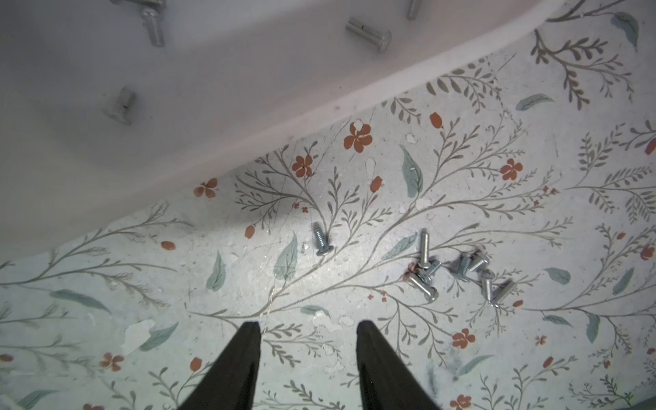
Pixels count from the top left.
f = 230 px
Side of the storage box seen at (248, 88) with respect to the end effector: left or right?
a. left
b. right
a
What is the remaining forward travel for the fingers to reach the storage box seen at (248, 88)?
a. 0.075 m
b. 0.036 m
a
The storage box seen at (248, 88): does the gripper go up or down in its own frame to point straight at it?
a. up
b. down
a
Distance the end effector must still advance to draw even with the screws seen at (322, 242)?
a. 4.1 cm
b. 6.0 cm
b
